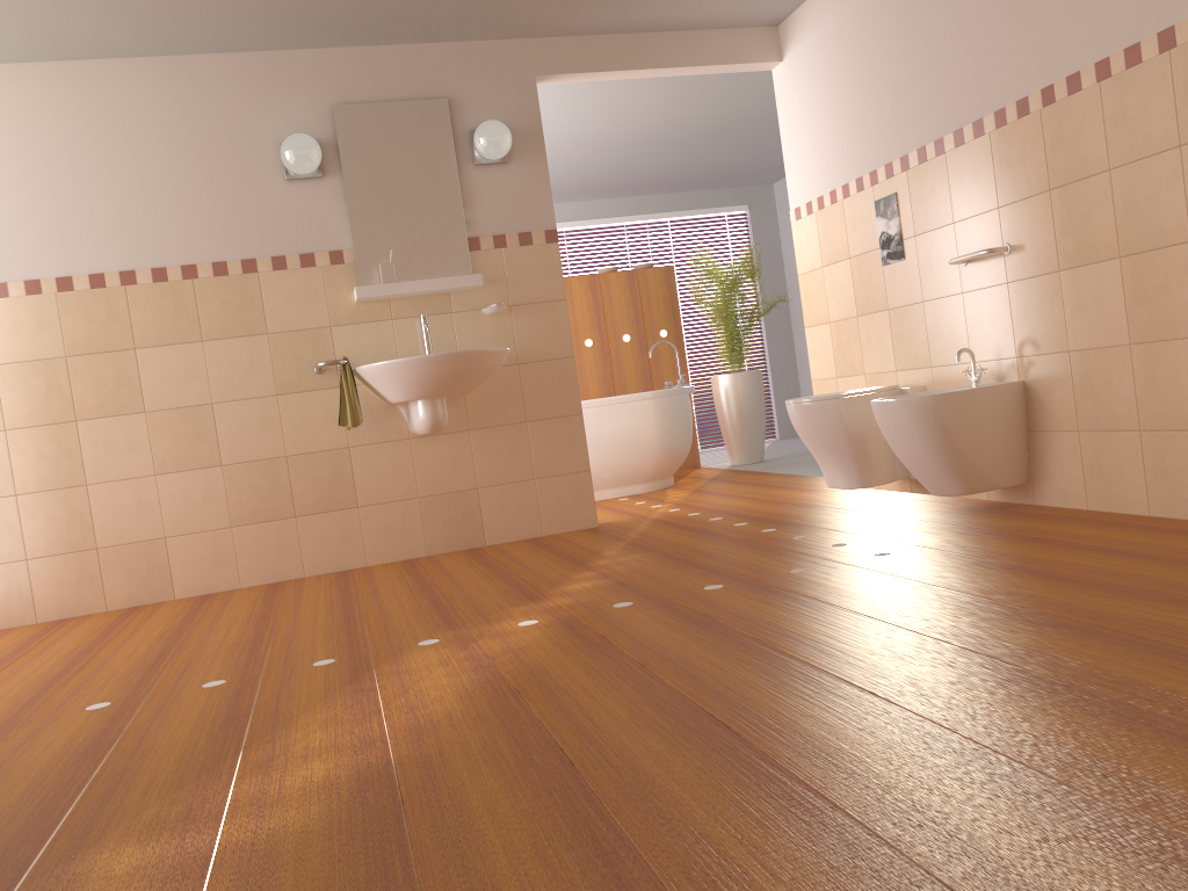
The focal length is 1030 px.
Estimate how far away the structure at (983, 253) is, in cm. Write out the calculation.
Opposite edges: (948, 263), (1010, 248)
True size ~ 23.4 cm
Size in the image = sqrt((1010 - 948)**2 + (263 - 248)**2) = 64 px
Depth = focal length * true size / size in the image = 1030 * 23.4 / 64 = 376.6 cm
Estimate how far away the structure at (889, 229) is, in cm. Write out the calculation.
Opposite edges: (885, 196), (893, 262)
True size ~ 27.9 cm
Size in the image = sqrt((893 - 885)**2 + (262 - 196)**2) = 66 px
Depth = focal length * true size / size in the image = 1030 * 27.9 / 66 = 435.4 cm
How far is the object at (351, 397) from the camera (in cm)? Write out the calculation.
Opposite edges: (345, 357), (345, 427)
True size ~ 29.7 cm
Size in the image = 427 - 357 = 70 px
Depth = focal length * true size / size in the image = 1030 * 29.7 / 70 = 437.0 cm
